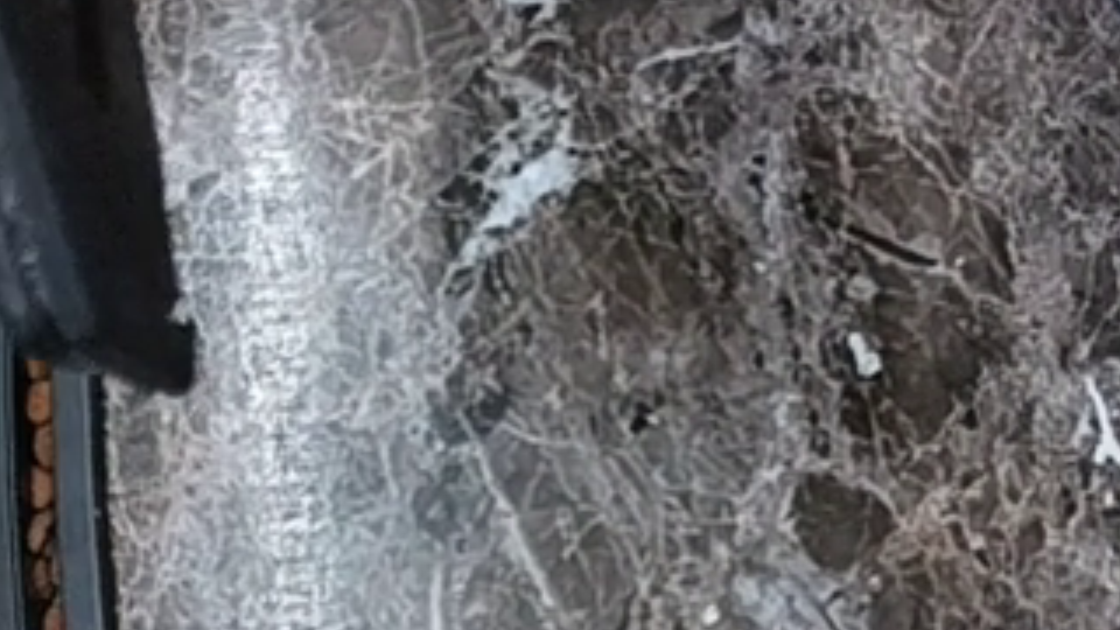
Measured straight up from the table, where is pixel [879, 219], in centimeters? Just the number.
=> 0.0
